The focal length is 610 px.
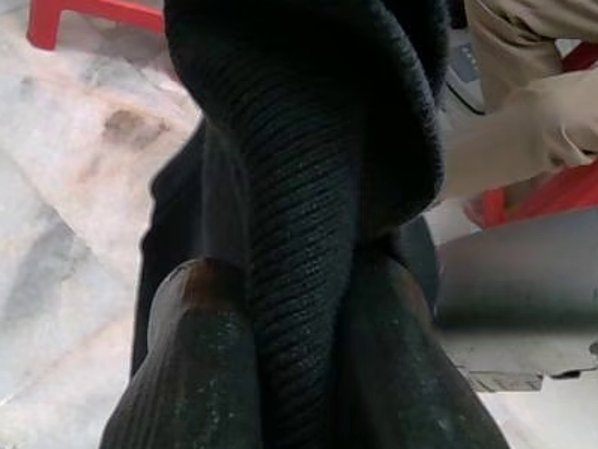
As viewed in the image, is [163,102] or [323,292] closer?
[323,292]

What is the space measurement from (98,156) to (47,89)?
17.0 cm

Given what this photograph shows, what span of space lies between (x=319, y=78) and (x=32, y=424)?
82.4cm

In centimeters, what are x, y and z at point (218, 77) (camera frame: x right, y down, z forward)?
(-0.9, -1.7, 7.0)

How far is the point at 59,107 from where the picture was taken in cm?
104.5

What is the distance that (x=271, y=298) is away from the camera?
0.068m

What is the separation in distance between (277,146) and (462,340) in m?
0.332

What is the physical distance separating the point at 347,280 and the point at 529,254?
300 millimetres

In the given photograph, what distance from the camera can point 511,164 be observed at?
34.51 inches

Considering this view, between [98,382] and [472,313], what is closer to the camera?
[472,313]

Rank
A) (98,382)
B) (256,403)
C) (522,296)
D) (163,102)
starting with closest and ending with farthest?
(256,403) < (522,296) < (98,382) < (163,102)

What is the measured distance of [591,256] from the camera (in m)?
0.328

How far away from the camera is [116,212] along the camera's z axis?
3.185 feet

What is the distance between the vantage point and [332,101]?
7.0cm

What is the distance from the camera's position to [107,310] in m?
0.875

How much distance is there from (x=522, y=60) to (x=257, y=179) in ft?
3.361

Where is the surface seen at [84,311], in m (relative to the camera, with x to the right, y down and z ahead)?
(-0.314, 0.128, 0.862)

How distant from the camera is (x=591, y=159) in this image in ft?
2.769

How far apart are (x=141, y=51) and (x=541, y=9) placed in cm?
70.2

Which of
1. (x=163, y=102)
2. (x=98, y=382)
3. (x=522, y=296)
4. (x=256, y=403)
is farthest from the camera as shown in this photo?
(x=163, y=102)

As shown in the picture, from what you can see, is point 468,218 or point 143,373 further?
point 468,218

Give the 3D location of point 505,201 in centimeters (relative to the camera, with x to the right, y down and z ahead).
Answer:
(35.6, -3.7, 110.1)

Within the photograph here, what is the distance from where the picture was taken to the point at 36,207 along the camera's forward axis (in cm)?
92.4
